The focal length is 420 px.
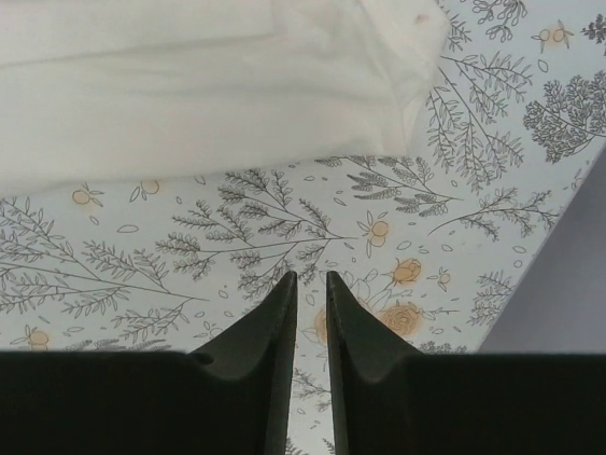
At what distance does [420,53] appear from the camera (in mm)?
230

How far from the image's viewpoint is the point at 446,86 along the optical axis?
0.785ft

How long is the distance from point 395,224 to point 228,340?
19.7 centimetres

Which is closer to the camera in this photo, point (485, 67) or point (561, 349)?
point (485, 67)

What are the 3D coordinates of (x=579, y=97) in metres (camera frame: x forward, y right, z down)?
(0.253, 0.171, -0.080)

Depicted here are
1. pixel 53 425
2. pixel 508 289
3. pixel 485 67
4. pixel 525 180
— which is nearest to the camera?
pixel 53 425

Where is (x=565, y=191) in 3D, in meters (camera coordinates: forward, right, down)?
(0.278, 0.177, -0.024)

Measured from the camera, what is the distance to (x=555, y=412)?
0.030 meters

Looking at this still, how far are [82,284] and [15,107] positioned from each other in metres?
0.102

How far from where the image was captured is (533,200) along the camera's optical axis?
27.6cm

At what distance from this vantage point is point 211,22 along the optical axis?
209 mm

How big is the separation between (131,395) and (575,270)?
32.5cm

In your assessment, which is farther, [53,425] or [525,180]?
[525,180]

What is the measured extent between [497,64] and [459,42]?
28 mm

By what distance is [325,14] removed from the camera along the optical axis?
0.215 m

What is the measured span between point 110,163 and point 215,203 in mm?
59

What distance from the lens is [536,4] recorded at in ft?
0.750

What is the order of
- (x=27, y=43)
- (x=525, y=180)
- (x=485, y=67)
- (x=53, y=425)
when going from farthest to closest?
(x=525, y=180) → (x=485, y=67) → (x=27, y=43) → (x=53, y=425)

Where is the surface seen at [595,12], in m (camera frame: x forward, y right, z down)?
(0.235, 0.168, -0.123)

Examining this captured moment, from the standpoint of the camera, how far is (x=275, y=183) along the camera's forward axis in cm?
24.6

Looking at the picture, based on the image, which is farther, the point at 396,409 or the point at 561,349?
the point at 561,349

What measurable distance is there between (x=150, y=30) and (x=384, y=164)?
0.144m

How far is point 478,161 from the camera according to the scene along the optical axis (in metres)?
0.260
